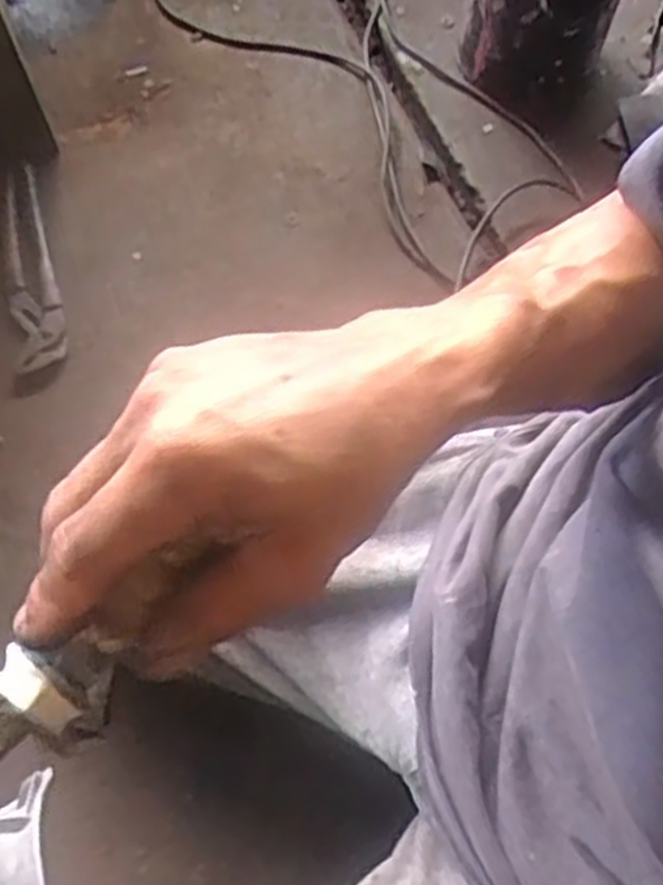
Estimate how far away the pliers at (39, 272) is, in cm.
89.0
